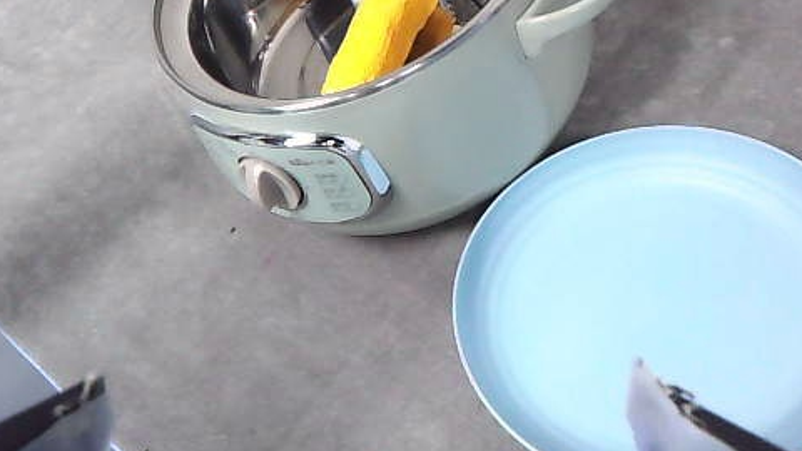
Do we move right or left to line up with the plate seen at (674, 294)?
right
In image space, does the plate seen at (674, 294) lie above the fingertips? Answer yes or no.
yes
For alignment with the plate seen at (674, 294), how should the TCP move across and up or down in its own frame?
151 mm right, then 87 mm down
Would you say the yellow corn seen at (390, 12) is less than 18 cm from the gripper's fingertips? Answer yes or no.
no
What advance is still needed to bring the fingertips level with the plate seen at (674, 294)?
233 mm
